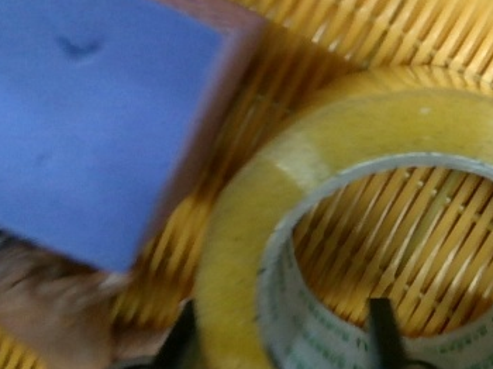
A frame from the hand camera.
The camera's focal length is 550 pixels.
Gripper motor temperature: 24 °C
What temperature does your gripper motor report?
24 °C
Straight-line distance, gripper fingertips to the tape at (431, 265)?
50 millimetres
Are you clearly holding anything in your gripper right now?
Not clearly; its dark tips are by the ring-shaped item.
Across and up/down, how far is the spot at (57, 89) from where the TCP is pointing?
left 45 millimetres, then up 73 millimetres
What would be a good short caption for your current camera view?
Tape roll and blue block on yellow wickerwork
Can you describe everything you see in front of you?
I see a roll of yellowish tape with a pale printed core on a yellow woven surface. A blue-topped block with brownish sides is at the upper left, and something brown and blurry is below it. Dark gripper tips show at the bottom edge.
